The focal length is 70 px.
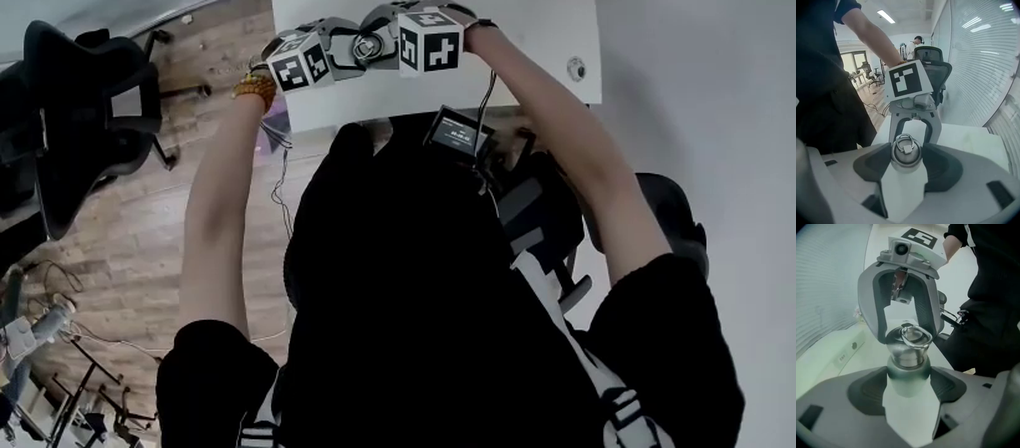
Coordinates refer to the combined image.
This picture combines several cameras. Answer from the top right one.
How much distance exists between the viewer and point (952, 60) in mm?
748

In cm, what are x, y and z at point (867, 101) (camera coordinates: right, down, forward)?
(-142.1, -37.4, 207.8)

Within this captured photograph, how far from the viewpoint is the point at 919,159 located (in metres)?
0.103

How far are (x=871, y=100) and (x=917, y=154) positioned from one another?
7.963ft

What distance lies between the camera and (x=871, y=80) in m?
3.157

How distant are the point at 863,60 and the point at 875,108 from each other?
349.5 cm

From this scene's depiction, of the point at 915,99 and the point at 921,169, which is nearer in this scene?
the point at 915,99

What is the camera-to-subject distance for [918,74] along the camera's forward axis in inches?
4.00

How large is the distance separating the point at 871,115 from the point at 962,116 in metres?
1.844

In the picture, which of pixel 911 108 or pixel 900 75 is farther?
pixel 911 108

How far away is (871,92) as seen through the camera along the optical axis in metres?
2.527

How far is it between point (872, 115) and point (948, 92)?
1.763 m

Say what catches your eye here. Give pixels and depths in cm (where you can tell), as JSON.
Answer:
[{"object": "metal lid", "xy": [906, 151], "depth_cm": 10.4}, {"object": "white table", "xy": [972, 140]}]

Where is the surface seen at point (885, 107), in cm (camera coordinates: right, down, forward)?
(-62.2, -12.9, 179.4)

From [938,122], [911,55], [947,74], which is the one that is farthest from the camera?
[911,55]

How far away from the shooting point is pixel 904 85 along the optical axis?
0.110 m

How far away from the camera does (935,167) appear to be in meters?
0.074

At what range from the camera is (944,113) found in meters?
1.080
